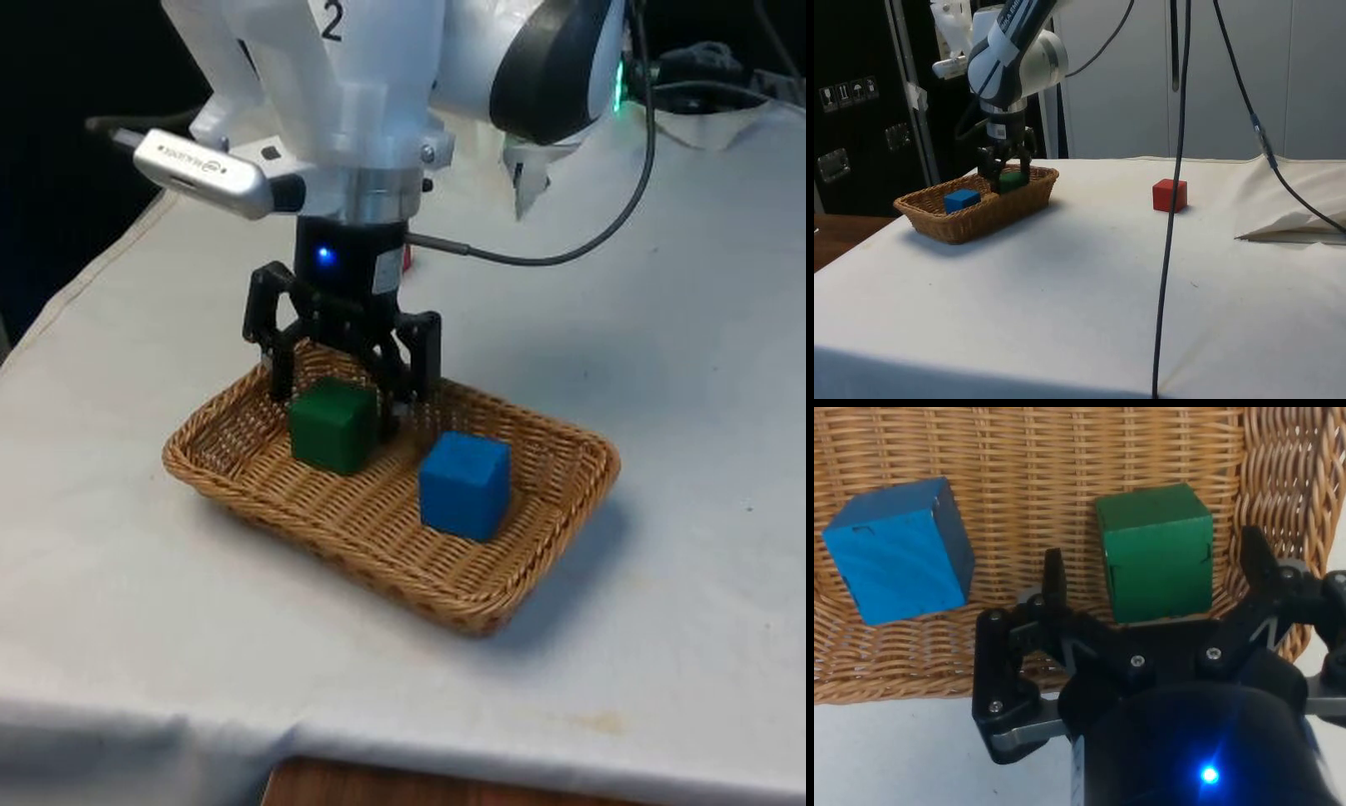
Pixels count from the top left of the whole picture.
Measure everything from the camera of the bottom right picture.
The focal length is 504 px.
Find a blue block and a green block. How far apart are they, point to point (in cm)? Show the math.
Blue block: pixel (897, 548), depth ~ 22.3 cm
Green block: pixel (1155, 548), depth ~ 23.7 cm
Gap in the image plane ~ 11.6 cm
Depth gap = 23.7 - 22.3 = 1.4 cm
Distance = sqrt(gap in the image plane**2 + depth gap**2) = sqrt(11.6**2 + 1.4**2) = 11.7 cm
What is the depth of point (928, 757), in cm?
38.1
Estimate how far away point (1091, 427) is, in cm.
25.8
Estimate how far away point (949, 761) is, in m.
0.38
